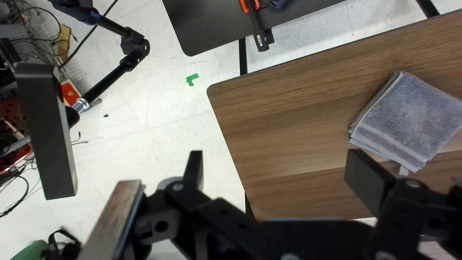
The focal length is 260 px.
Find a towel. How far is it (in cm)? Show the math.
Position in the image: (411, 119)
Edge pixels: (388, 159), (428, 83)
Apparent size = √((428 − 388)² + (159 − 83)²) = 86 px
Actual size ≈ 17.9 cm
Depth = focal length × actual size / apparent size = 260 × 17.9 / 86 = 54.1 cm
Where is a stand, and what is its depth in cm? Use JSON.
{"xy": [47, 134], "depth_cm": 30.3}
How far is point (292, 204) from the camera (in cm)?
75.8
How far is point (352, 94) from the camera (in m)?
0.586
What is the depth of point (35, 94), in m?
0.280
